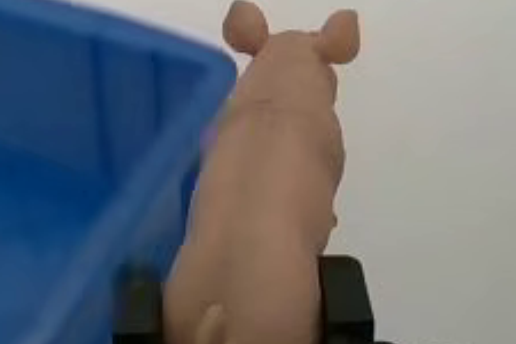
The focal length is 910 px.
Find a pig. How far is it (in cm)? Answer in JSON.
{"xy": [241, 296], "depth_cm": 16.0}
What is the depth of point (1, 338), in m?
0.29
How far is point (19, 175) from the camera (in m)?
0.35
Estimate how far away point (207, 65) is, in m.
0.29
